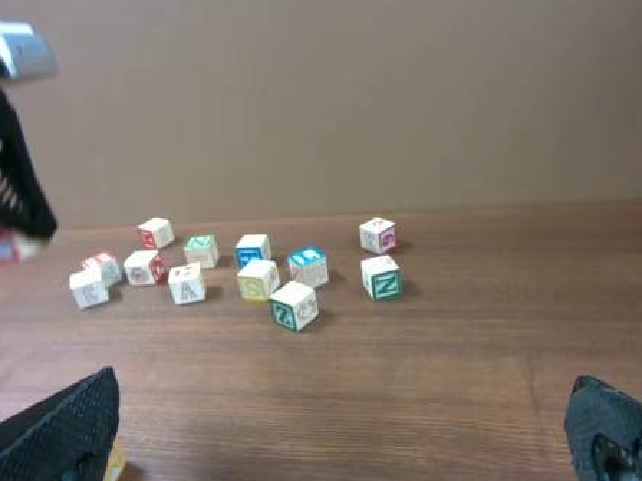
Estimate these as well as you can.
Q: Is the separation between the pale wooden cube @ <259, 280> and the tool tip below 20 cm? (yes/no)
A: No.
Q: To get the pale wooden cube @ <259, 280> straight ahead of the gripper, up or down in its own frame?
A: Down.
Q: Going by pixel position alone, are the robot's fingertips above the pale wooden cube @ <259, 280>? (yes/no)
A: No.
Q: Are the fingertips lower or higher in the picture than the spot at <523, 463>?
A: Higher.
